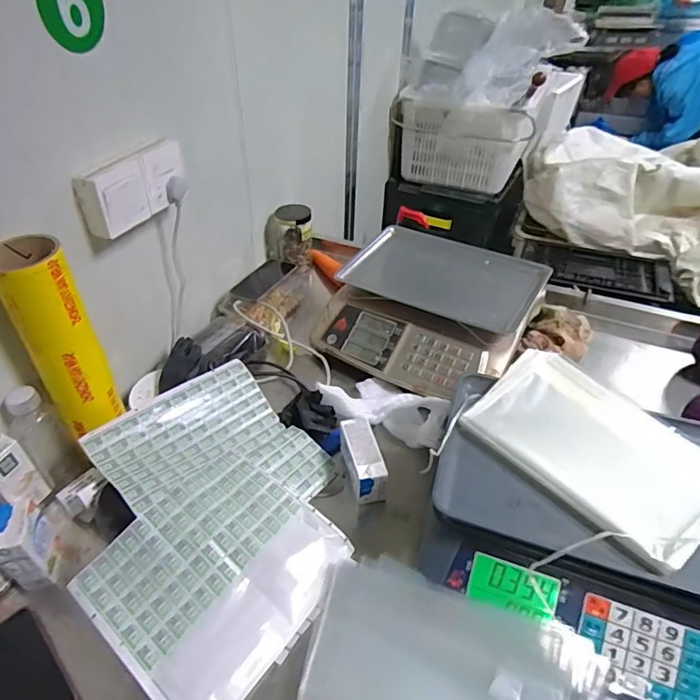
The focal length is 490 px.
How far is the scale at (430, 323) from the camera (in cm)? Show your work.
Opposite edges: (335, 276), (525, 329)
Physical size ≈ 38.4 cm
Apparent size = √((525 − 335)² + (329 − 276)²) = 197 px
Distance from the camera = focal length × physical size / apparent size = 490 × 38.4 / 197 = 95.5 cm
